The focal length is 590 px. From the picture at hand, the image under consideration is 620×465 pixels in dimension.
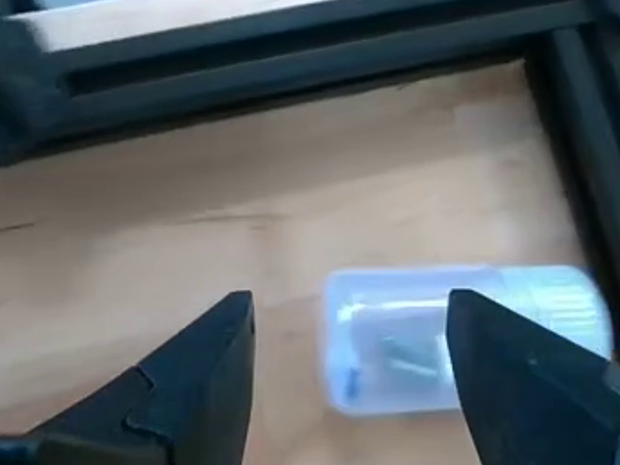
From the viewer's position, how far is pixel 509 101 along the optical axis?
0.17m

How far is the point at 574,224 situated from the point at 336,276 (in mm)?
71

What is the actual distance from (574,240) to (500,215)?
2.2 cm

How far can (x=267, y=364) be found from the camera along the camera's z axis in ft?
0.53

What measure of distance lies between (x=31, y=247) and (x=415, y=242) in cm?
10.7

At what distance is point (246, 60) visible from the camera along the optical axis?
15.0 centimetres

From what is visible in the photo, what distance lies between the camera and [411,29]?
15.4 cm

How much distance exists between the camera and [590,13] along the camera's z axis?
6.18 inches

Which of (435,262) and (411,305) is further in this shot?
(435,262)

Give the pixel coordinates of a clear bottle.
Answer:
(440,330)

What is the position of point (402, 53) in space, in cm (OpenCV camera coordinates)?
(2.4, -4.7, 15.2)

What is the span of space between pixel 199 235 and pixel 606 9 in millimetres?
127

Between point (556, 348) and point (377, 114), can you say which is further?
point (377, 114)

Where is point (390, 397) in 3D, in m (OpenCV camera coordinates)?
(0.019, 0.039, 0.142)

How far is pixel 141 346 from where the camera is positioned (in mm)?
159

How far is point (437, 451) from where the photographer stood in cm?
16.0

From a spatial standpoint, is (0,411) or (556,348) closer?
(556,348)

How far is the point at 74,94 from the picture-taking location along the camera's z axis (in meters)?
0.14
